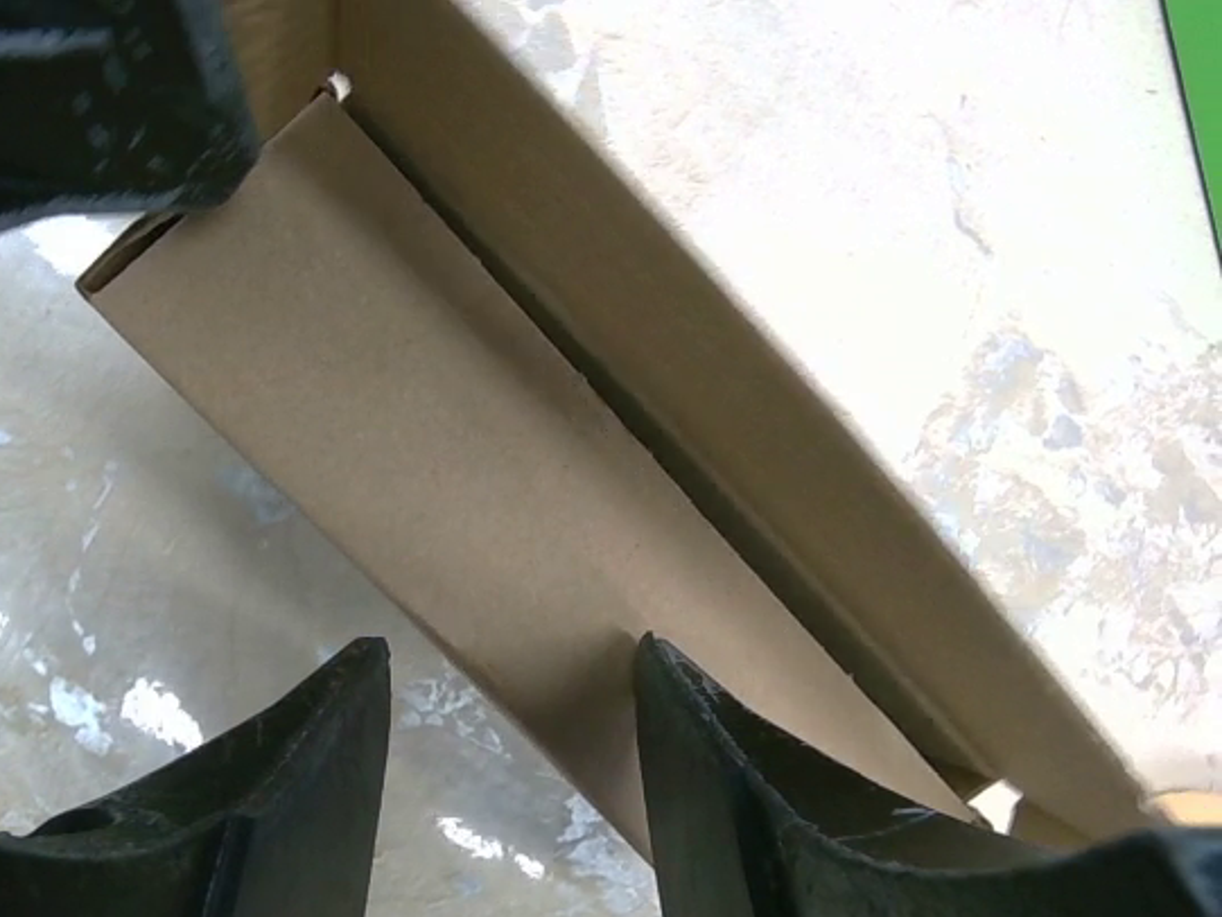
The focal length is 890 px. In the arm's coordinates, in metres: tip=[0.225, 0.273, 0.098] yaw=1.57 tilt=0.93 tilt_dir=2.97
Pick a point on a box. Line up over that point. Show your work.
Box: at (437, 321)
Going straight down, the gripper lands at: (508, 658)
Error right in the image ≈ -0.014 m
Error up in the image ≈ 0.054 m
Image right, in the arm's axes = (cos(yaw), sin(yaw)) = (cos(1.57), sin(1.57)) = (0.001, 1.000)
Image up, in the arm's axes = (-sin(yaw), cos(yaw)) = (-1.000, 0.001)
Move = error right × image right + error up × image up = -0.014 × (0.001, 1.000) + 0.054 × (-1.000, 0.001) = (-0.054, -0.014) m
Target = tip + move = (0.225, 0.273) + (-0.054, -0.014) = (0.171, 0.259) m
Length of the move = √((-0.054)² + (-0.014)²) = 0.056 m
Lined up already (within 0.02 m)? 0.056 ≥ 0.02, so no
